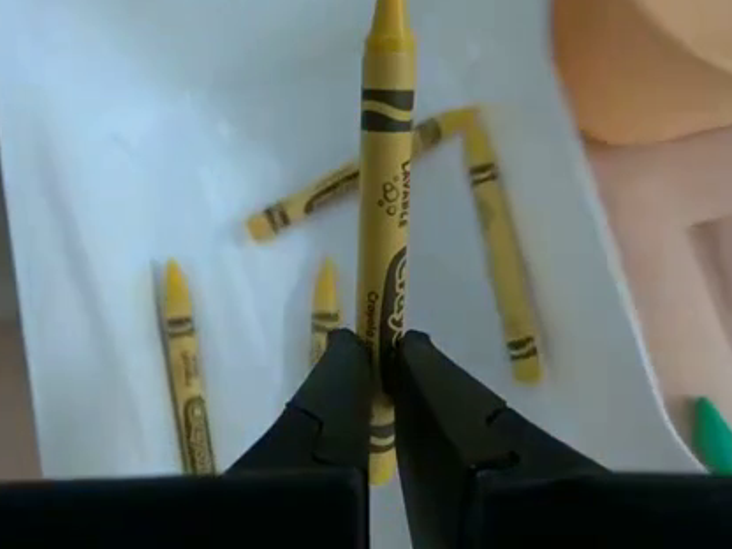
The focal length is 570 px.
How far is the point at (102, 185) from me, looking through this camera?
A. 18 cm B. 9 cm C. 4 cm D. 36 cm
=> A
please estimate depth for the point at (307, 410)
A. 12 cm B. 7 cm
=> B
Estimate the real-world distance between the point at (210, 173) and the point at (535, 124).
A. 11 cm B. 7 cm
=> A
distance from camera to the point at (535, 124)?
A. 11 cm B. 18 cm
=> B
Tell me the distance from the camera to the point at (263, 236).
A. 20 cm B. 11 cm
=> A
